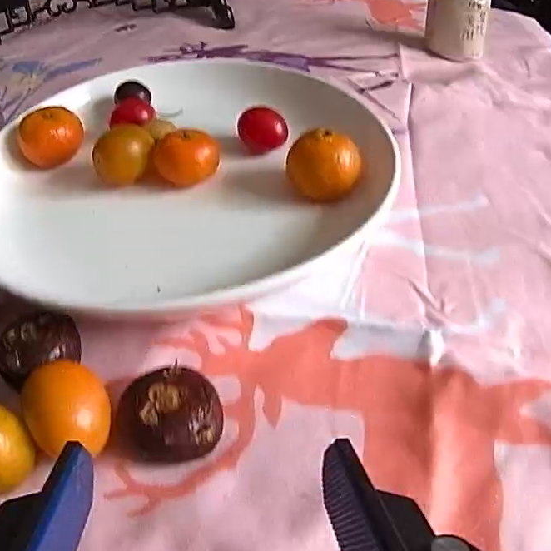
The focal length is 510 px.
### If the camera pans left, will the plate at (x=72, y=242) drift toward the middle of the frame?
yes

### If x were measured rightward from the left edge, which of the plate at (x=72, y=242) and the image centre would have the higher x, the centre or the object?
the centre

